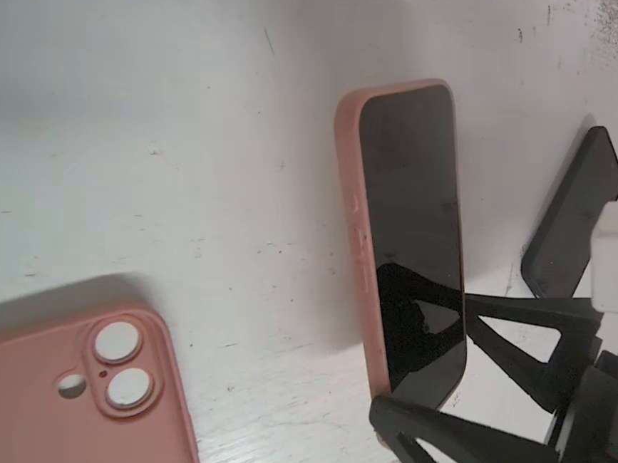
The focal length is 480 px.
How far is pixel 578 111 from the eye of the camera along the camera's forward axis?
1.188 feet

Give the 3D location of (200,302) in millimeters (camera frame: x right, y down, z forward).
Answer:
(-41, 28, 217)

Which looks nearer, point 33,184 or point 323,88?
point 33,184

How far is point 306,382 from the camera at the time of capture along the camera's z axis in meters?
0.247

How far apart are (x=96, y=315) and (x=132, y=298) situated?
0.013 metres

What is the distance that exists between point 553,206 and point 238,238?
0.254 metres

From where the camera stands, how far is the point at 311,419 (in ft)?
0.821

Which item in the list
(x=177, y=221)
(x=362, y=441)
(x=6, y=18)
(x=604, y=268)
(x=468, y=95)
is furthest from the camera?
(x=468, y=95)

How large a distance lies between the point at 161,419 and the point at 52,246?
7.4 centimetres

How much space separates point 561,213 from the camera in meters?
0.346

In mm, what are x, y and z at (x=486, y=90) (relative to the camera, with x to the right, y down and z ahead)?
(115, -86, 299)

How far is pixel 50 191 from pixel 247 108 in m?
0.075

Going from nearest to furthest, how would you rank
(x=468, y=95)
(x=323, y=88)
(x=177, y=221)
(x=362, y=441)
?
(x=177, y=221) < (x=323, y=88) < (x=362, y=441) < (x=468, y=95)

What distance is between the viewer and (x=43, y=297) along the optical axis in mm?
191

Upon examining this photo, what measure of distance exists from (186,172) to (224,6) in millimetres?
64

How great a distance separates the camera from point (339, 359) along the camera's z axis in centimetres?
25.6

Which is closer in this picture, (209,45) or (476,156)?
(209,45)

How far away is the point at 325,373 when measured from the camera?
9.93 inches

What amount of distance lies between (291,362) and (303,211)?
0.069 meters

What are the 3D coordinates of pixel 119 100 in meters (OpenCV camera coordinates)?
(-0.062, -0.042, 0.198)

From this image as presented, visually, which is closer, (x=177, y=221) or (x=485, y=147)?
(x=177, y=221)

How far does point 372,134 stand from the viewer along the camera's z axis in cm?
19.1

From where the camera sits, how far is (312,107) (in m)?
0.236
